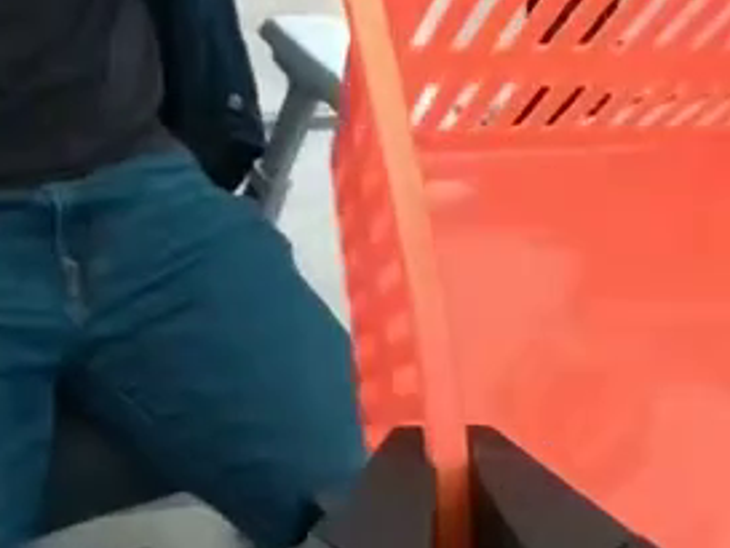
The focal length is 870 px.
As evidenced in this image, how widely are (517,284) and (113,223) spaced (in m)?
0.406

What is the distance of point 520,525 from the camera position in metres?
0.076

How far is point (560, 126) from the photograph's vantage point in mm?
202

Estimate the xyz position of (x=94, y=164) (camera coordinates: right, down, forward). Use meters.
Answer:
(-0.173, -0.070, 0.553)

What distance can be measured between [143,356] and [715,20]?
426mm

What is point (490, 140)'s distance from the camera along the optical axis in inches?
7.91

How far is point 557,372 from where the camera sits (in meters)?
0.194

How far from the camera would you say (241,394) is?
1.739 feet

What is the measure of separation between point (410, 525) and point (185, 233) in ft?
1.657

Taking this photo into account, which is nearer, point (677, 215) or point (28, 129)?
point (677, 215)

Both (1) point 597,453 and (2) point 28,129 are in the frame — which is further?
(2) point 28,129

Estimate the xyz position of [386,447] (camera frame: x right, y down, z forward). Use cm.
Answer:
(0.2, 1.9, 9.6)

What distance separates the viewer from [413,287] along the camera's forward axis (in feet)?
0.339

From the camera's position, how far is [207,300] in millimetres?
548

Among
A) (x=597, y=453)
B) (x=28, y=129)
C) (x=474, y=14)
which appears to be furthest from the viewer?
(x=28, y=129)

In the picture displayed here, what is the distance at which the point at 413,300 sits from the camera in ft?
0.338

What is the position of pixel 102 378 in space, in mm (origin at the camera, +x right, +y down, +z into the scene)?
(-164, 66, 536)

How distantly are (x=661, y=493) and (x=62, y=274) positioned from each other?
42.5cm

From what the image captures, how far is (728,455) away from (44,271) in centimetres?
43.4

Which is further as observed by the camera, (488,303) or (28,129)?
(28,129)

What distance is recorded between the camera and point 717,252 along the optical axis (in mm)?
214

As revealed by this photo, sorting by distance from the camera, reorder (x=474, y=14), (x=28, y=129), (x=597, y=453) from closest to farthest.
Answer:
(x=474, y=14) → (x=597, y=453) → (x=28, y=129)

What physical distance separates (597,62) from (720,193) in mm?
59
